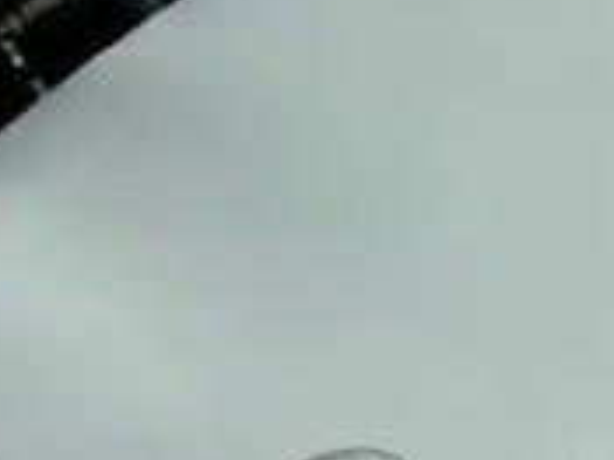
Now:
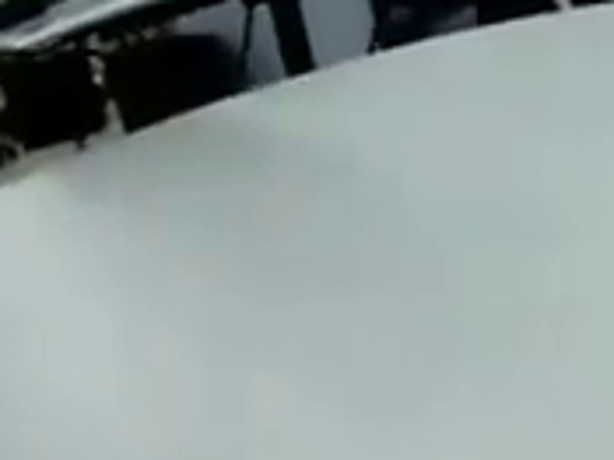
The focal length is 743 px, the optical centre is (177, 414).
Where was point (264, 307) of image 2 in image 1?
[143, 237]
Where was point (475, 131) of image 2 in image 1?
[324, 10]
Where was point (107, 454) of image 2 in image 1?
[28, 408]
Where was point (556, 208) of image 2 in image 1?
[398, 60]
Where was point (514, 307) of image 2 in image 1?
[358, 165]
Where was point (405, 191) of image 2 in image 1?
[260, 89]
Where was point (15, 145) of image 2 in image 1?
out of view
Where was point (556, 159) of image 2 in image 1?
[399, 13]
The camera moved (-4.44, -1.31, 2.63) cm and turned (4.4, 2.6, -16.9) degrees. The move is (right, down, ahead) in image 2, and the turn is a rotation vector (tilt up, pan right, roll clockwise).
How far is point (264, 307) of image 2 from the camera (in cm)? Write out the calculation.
In image 1: (143, 237)
Lens distortion: small
With the camera's turn undone = (143, 237) rotated by (-4.4, -2.6, 16.9) degrees = (154, 288)
Parallax in x = 154 − 264 = -110 px
Pixels from centre = 154 − 177 = -23 px
Depth = (focal length × move right − pixels from centre × move ahead) / parallax = (743 × (-4.44) − (-23) × 2.63) / (-110) = (-3298.92 − (-60.49)) / (-110) = -3238.43 / (-110) = 29.4 cm
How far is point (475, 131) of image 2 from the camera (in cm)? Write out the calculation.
In image 1: (324, 10)
Lens distortion: too large to triangulate
Estimated depth ≈ 40.9 cm
